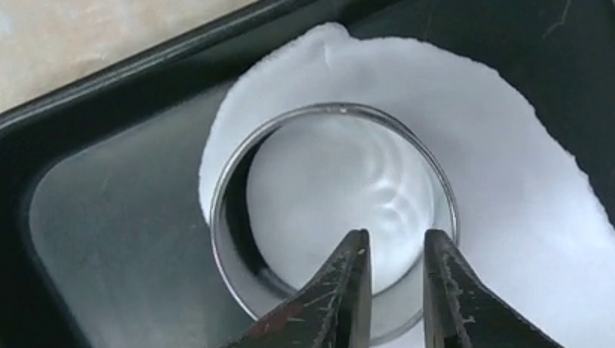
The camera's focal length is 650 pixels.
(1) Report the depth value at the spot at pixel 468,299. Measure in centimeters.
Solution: 9.9 centimeters
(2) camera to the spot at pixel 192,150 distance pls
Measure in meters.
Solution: 0.217 meters
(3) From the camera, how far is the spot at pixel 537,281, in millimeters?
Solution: 213 millimeters
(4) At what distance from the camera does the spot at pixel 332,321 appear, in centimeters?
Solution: 9.3 centimeters
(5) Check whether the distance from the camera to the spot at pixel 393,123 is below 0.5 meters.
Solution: yes
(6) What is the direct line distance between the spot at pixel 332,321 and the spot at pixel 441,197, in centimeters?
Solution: 12.9 centimeters
